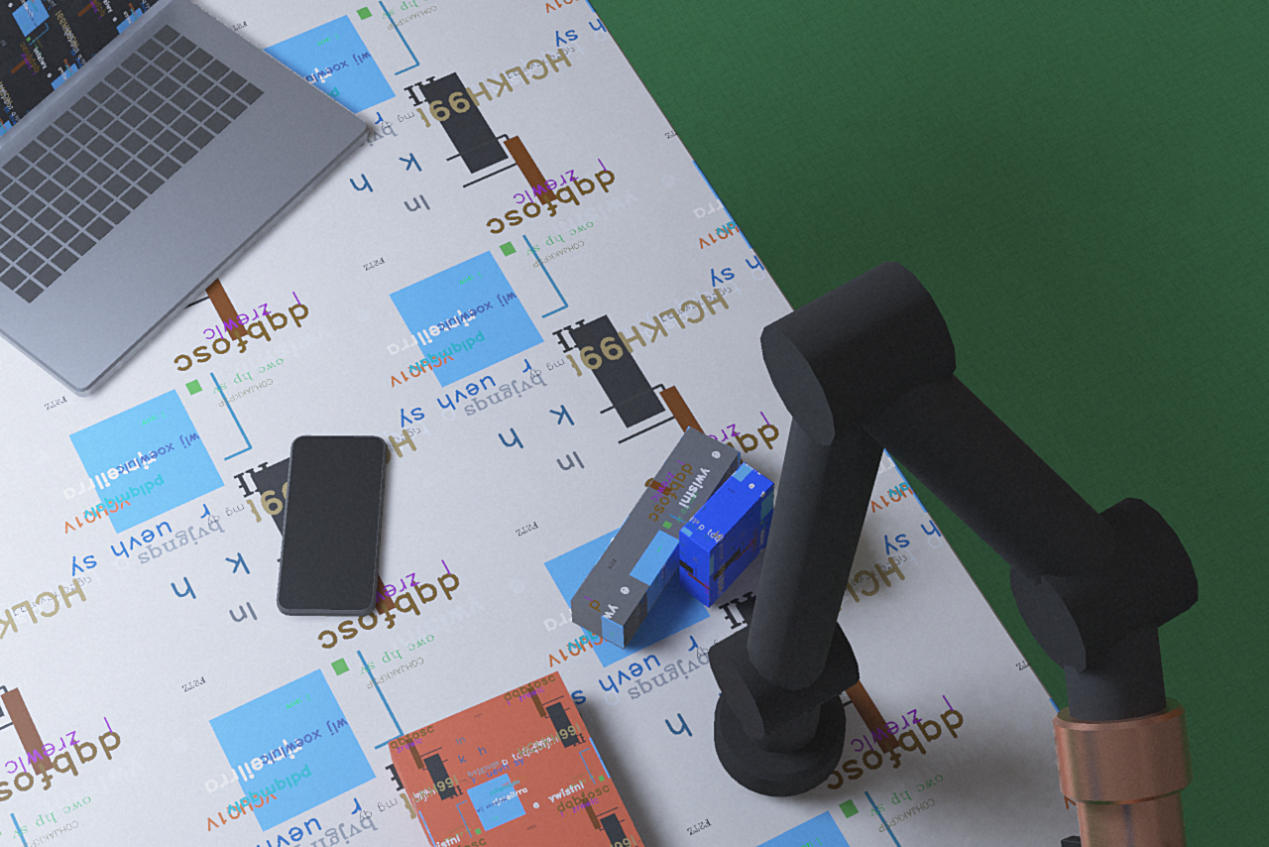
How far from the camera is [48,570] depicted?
2.075m

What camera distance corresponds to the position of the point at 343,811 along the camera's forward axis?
1973 mm

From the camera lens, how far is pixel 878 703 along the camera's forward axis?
2.008 metres

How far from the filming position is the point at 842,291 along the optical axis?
1463 mm

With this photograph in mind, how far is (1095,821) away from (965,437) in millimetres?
242

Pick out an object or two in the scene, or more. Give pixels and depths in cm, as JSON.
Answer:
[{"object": "phone", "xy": [332, 526], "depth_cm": 208.0}]

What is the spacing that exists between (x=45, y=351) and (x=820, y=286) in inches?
49.52

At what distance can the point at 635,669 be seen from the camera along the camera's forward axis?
2025 mm

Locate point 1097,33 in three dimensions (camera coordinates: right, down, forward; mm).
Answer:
(560, -472, 3399)

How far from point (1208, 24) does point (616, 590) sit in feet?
5.476

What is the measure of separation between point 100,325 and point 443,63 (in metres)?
0.364

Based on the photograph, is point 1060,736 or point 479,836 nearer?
point 1060,736

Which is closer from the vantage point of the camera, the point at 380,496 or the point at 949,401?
the point at 949,401

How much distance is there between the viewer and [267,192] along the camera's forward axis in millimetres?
2230

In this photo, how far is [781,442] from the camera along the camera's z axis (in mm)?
2119

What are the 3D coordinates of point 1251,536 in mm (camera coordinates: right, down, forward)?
(669, 122, 3046)

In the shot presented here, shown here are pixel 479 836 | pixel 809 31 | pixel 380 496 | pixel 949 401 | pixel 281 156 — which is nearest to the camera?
pixel 949 401

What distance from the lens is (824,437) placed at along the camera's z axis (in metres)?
1.467
